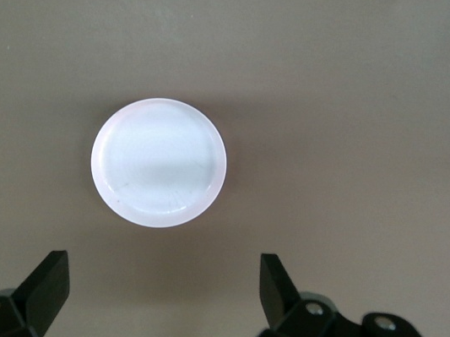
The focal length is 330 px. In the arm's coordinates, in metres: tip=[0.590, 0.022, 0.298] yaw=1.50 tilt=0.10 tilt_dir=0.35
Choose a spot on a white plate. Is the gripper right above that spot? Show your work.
White plate: at (159, 154)
Going straight down, the gripper lands at: (169, 140)
Offset right in the image ~ -0.015 m
Offset up in the image ~ -0.019 m
Image right, in the arm's axes = (cos(yaw), sin(yaw)) = (cos(1.50), sin(1.50)) = (0.071, 0.997)
Image up, in the arm's axes = (-sin(yaw), cos(yaw)) = (-0.997, 0.071)
Move = offset right * image right + offset up * image up = -0.015 * (0.071, 0.997) + (-0.019) * (-0.997, 0.071) = (0.018, -0.016) m
Goal = tip + move = (0.590, 0.022) + (0.018, -0.016) = (0.608, 0.006) m
Distance to move = sqrt(0.018**2 + (-0.016)**2) = 0.024 m
Lined up (within 0.02 m)? 0.024 >= 0.02, so no
